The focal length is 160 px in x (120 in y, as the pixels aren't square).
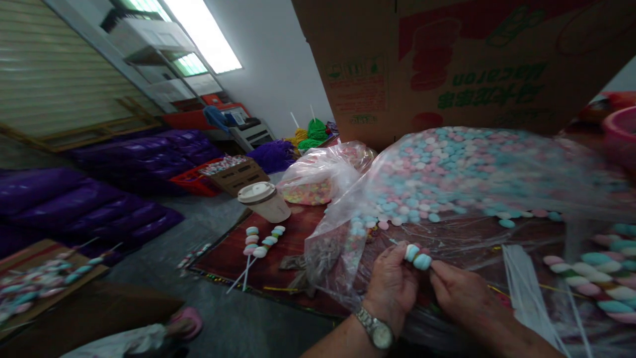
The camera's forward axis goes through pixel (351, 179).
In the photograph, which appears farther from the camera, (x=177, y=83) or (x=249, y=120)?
(x=249, y=120)

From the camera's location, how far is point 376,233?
381 millimetres

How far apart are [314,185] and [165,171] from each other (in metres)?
2.138

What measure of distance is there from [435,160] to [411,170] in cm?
7.9

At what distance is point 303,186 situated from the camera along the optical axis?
1.781ft

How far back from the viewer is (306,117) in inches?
76.23

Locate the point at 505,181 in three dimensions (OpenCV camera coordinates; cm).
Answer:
(39.6, 0.8, 41.1)

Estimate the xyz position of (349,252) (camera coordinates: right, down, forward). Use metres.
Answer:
(-0.004, 0.208, 0.339)

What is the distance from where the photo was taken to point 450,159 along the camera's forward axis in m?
0.449

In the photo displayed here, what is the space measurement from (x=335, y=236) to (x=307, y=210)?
16.5 cm

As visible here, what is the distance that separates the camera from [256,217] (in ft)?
1.598

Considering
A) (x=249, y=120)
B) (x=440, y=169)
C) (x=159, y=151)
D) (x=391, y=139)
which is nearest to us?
(x=440, y=169)

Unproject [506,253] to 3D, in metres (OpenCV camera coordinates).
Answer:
(0.295, 0.188, 0.304)

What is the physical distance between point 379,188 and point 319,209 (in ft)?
0.660

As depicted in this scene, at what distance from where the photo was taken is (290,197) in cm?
53.5

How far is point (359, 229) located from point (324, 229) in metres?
0.091

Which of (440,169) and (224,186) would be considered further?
(224,186)

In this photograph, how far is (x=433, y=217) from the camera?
1.269 feet

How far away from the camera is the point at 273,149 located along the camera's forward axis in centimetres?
201.3

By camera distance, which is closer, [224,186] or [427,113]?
[427,113]

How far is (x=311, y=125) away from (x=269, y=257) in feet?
6.403

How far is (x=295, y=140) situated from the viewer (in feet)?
7.068

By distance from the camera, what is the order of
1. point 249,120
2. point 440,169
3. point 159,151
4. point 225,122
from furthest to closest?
1. point 249,120
2. point 225,122
3. point 159,151
4. point 440,169
